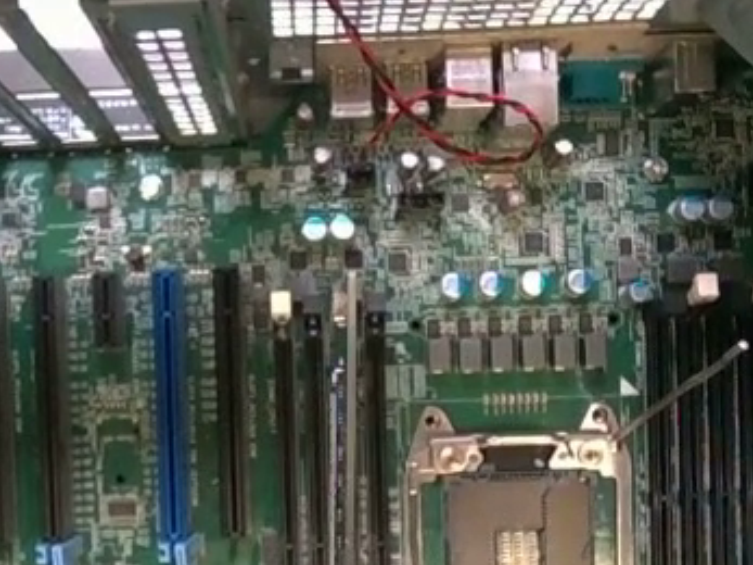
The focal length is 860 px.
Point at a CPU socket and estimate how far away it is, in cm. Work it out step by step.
Pixel: (519, 557)
Opposite edges: (407, 562), (632, 557)
Apparent size = √((632 - 407)² + (562 - 557)²) = 225 px
True size ≈ 7.7 cm
Distance = focal length × true size / apparent size = 860 × 7.7 / 225 = 29.4 cm
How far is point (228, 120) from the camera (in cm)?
26.9
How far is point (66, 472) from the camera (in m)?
0.291
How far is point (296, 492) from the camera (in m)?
0.290
